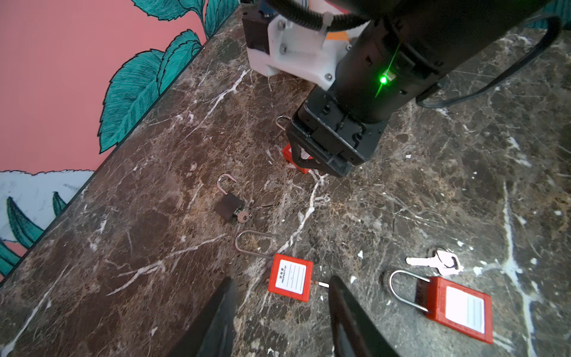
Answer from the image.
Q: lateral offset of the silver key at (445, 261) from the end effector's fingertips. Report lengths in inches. 7.4in right
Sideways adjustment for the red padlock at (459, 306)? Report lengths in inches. 6.8in right
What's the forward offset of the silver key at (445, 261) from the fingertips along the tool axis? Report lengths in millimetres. 95mm
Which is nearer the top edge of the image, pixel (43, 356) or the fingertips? the fingertips
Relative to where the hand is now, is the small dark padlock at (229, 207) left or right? left
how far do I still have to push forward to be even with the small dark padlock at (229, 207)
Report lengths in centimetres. 17.1cm
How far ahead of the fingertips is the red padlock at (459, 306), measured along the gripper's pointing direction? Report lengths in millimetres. 54mm
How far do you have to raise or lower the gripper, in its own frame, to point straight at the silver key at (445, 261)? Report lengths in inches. 3.8in down
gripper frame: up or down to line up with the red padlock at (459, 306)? down
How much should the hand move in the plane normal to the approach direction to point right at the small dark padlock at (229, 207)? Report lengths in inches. 2.7in left, 3.1in down
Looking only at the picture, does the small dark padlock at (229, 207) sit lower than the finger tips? no
